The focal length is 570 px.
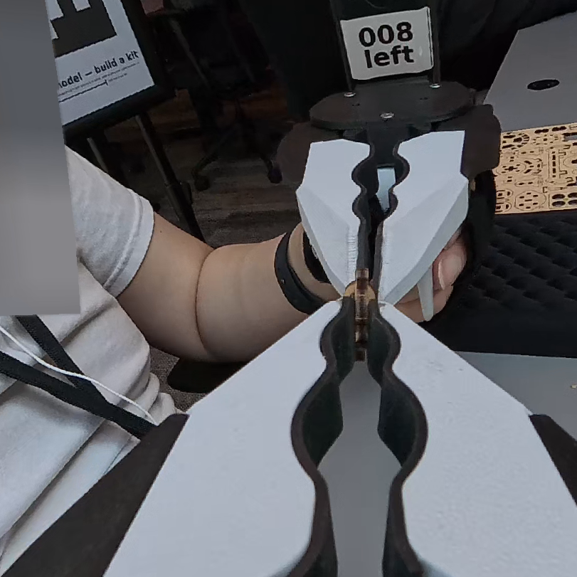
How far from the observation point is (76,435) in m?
0.30

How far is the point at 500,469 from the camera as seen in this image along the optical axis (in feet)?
0.26

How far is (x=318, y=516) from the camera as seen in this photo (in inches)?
2.93

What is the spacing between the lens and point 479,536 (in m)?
0.07

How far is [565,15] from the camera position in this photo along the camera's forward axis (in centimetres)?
92.2

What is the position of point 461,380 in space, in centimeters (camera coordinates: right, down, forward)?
(3.2, 1.7, 9.8)

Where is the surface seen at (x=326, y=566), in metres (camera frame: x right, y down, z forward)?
(0.006, 0.039, 0.075)

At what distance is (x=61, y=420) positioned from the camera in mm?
298

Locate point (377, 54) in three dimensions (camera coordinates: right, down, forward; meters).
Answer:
(0.044, -0.105, 0.272)

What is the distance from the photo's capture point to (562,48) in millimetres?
761

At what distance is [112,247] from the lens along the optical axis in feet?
1.47

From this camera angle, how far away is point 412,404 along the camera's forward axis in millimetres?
94
